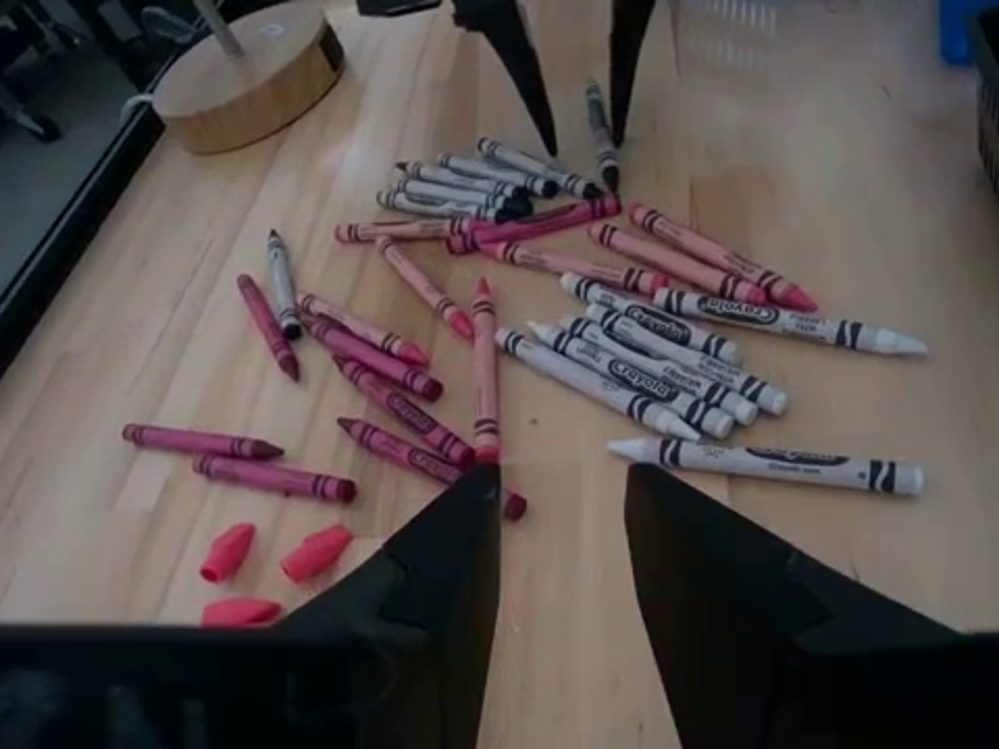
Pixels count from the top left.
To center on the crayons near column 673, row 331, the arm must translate right.
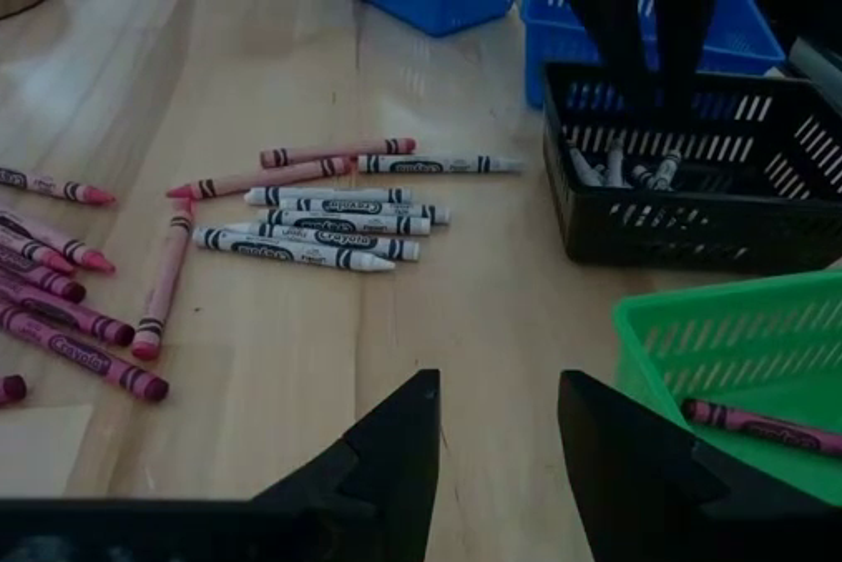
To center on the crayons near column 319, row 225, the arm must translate left.
